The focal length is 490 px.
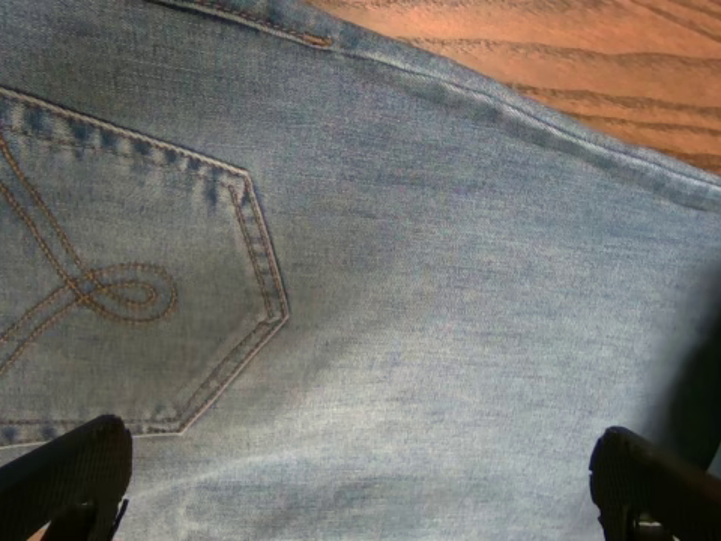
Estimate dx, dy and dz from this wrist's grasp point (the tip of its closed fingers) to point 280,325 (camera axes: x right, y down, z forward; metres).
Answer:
(-0.034, -0.011, 0.112)

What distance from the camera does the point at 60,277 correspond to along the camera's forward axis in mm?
185

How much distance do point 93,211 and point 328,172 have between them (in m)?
0.09

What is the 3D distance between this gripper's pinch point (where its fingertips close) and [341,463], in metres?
0.15

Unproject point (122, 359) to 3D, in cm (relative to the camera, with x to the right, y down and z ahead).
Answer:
(-9.7, 3.7, 20.0)

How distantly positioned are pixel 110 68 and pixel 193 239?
0.212ft

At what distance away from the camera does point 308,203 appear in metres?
0.19

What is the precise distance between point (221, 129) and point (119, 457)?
121 mm

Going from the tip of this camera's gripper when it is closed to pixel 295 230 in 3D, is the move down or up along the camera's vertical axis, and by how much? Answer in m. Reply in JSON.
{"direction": "up", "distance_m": 0.050}

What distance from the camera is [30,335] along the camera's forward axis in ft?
0.62

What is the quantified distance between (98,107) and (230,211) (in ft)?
0.18

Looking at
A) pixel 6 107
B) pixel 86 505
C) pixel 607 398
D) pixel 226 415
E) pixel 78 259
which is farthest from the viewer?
pixel 607 398

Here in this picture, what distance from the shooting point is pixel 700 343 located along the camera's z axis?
0.25m

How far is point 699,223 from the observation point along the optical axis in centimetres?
22.8

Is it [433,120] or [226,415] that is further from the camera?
[226,415]

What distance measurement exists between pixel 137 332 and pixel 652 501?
0.18 meters

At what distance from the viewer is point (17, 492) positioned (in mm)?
66

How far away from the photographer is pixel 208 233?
0.19 metres

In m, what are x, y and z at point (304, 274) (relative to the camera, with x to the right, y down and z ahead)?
(-0.023, 0.002, 0.202)

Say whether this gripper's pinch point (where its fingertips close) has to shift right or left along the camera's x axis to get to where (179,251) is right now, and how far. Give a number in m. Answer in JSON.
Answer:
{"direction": "left", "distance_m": 0.070}

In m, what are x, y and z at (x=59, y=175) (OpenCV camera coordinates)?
(-0.107, -0.034, 0.173)

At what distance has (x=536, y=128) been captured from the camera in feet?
0.65

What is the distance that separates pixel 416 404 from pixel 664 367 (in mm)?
136

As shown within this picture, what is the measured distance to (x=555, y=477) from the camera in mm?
267

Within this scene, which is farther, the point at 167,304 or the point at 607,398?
the point at 607,398

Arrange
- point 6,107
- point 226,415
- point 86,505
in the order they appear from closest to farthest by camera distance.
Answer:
point 86,505 → point 6,107 → point 226,415

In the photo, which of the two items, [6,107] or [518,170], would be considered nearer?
[6,107]
